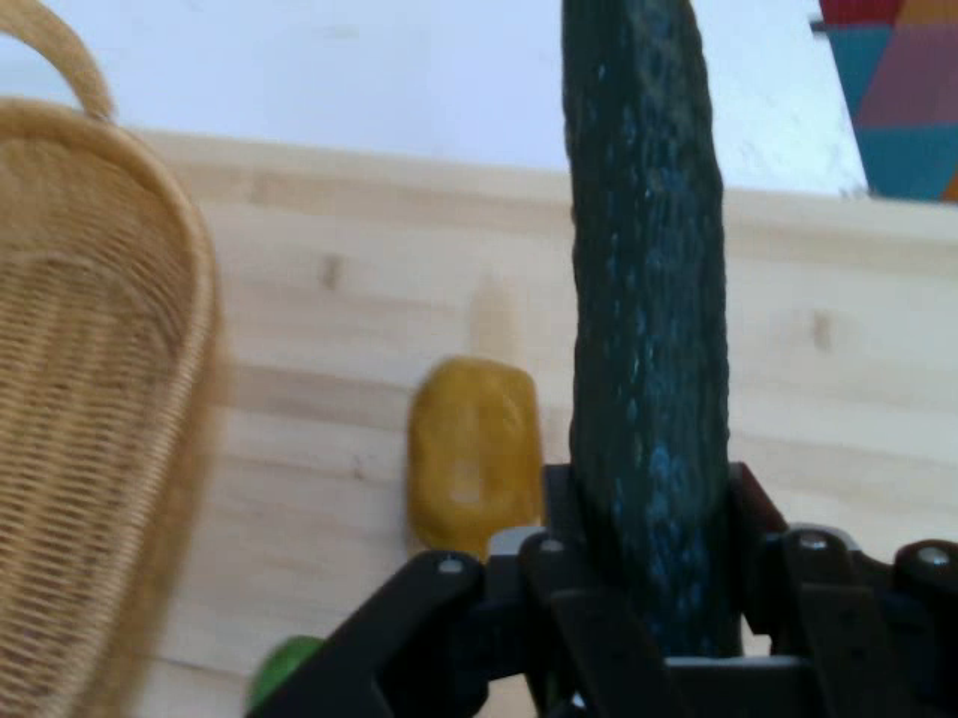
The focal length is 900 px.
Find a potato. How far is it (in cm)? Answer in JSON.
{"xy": [475, 453], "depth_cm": 36.3}
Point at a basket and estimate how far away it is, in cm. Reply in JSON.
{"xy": [90, 389], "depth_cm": 44.5}
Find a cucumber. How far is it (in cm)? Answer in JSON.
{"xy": [647, 314], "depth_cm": 15.4}
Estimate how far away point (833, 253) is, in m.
0.449
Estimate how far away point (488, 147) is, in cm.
50.4
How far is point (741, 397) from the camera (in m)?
0.417
